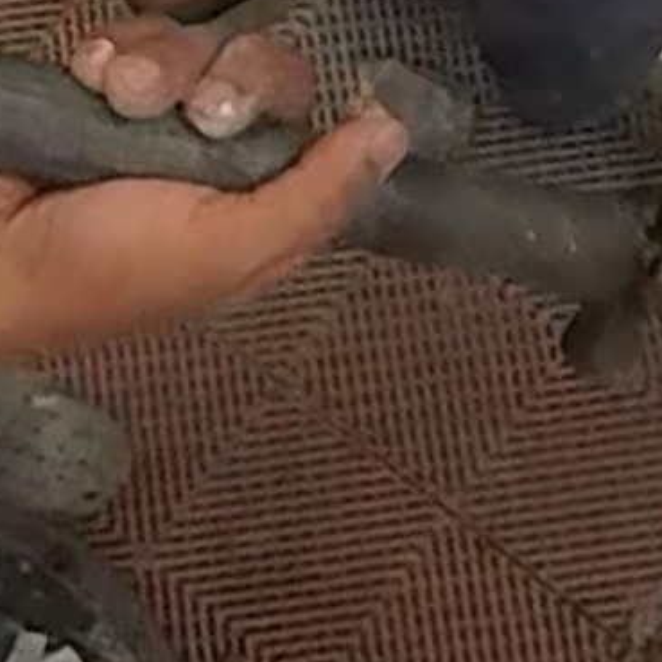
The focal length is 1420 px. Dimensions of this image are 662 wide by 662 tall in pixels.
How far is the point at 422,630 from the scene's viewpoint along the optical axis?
1.346 m

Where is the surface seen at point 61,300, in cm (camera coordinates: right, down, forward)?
(-7.2, -0.8, 37.9)

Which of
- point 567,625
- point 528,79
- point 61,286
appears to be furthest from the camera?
point 567,625

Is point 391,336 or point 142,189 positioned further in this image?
point 391,336

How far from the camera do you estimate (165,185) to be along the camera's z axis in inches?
14.98

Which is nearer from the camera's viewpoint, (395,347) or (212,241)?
(212,241)

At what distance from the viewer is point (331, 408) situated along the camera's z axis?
4.499ft

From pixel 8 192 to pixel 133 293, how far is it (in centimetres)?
4.4

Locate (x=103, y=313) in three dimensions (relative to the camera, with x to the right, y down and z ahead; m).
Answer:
(-0.061, -0.005, 0.382)

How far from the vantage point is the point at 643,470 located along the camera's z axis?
53.58 inches

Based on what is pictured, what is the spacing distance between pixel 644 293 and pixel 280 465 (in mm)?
919

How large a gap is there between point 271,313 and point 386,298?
11.3 centimetres

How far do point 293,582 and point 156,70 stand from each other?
1.017 metres

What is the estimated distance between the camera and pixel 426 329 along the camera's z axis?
1380 millimetres

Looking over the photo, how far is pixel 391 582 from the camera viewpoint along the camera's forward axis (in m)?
1.349

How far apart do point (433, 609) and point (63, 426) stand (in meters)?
0.383

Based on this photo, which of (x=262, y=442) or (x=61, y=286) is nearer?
(x=61, y=286)

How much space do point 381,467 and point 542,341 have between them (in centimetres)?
19.7

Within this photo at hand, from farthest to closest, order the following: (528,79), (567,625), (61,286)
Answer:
(567,625)
(528,79)
(61,286)

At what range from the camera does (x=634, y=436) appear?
1363 millimetres

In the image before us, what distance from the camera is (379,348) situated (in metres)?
1.380

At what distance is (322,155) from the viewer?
387mm

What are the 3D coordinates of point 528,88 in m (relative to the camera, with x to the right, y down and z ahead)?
(0.065, -0.080, 0.465)
